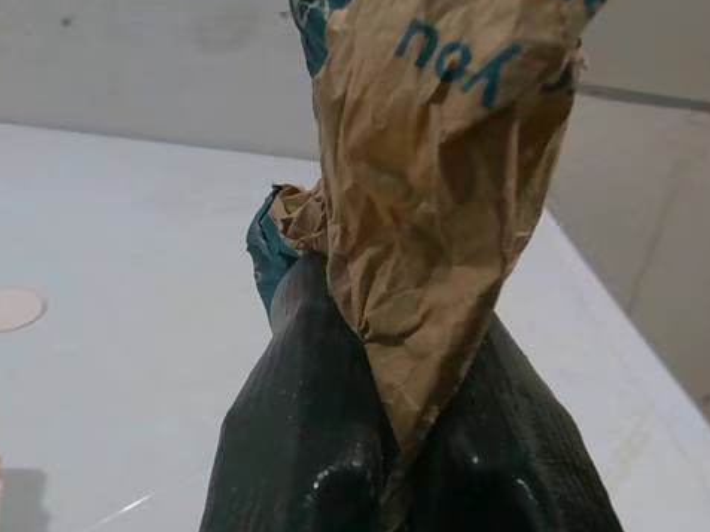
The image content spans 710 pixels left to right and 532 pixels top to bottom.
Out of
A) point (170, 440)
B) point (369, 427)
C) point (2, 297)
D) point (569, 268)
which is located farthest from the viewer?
point (569, 268)

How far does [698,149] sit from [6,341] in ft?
2.631

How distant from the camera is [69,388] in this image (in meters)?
0.275

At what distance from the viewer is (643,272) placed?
2.740 ft

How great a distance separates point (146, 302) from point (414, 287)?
320 millimetres

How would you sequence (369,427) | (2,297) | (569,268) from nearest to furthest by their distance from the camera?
(369,427) < (2,297) < (569,268)

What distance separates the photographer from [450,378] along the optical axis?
0.062m

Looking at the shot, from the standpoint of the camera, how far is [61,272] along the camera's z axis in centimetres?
37.3

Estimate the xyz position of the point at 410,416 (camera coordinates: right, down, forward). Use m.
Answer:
(0.006, 0.015, 0.063)

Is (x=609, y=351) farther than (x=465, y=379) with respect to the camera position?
Yes

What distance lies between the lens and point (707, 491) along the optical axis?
0.928 ft

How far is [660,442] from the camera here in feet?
1.022

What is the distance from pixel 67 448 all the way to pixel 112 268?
0.551 ft

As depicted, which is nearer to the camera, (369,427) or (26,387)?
(369,427)

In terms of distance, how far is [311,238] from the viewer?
90 millimetres

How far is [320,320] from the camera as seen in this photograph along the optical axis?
0.219 ft

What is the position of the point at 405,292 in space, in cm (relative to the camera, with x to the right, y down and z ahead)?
(0.5, 0.3, 6.2)

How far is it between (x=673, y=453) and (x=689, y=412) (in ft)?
0.150

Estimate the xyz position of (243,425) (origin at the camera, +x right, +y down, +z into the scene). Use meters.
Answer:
(-0.011, 0.016, 0.059)

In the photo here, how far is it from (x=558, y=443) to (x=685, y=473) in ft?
0.911

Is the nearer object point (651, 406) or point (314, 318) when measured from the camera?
point (314, 318)

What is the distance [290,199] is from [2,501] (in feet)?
0.629

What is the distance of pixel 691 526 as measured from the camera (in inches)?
10.28
